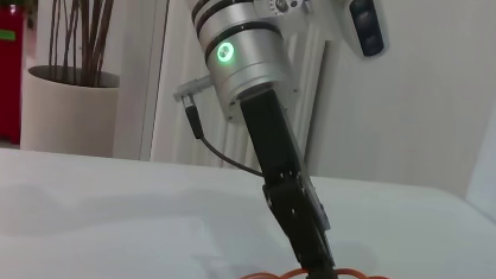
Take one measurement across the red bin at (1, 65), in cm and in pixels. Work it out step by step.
True span ≈ 60.2 cm
Edges: (1, 139), (3, 7)
Apparent span = √((3 − 1)² + (139 − 7)²) = 132 px
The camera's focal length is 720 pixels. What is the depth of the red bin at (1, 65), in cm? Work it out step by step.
Distance from the camera = focal length × true span / apparent span = 720 × 60.2 / 132 = 328.4 cm
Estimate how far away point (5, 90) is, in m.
3.34
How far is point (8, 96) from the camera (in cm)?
335.2
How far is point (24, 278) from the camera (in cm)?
55.1
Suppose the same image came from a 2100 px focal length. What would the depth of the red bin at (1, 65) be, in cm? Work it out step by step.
Distance from the camera = focal length × true span / apparent span = 2100 × 60.2 / 132 = 957.7 cm
